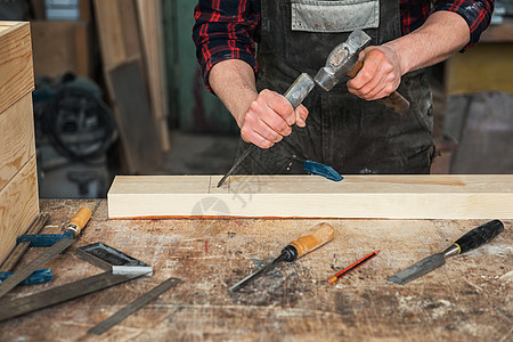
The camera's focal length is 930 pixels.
Tell me how far into the scene the tool with black handle seen at 450,251 sits, measured from the camera. [m]
1.53
Before the grasp: does the chisel seen at 294,102 fit within a 0.01 metres grip aperture? Return a boolean.
False
Camera distance of the orange pencil, in m?
1.50
